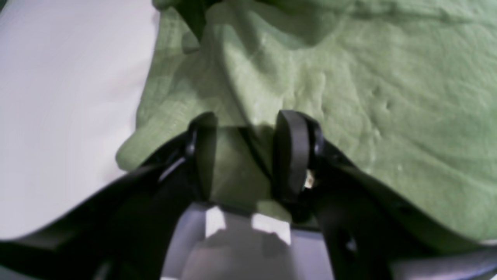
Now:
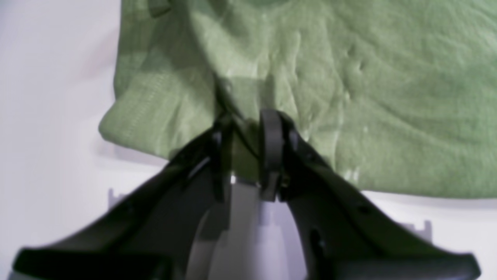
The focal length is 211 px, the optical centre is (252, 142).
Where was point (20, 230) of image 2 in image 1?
out of view
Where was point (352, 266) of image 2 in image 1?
on the gripper
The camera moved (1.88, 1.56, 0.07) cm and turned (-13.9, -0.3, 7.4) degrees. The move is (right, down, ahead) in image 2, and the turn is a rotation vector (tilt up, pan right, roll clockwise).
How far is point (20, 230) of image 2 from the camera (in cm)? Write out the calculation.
Match in image 1: out of view, so can't triangulate
Depth by eye ≈ 13.7 cm
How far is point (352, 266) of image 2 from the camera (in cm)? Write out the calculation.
Match in image 1: it moves with the camera, so can't triangulate
Depth by eye ≈ 4.0 cm
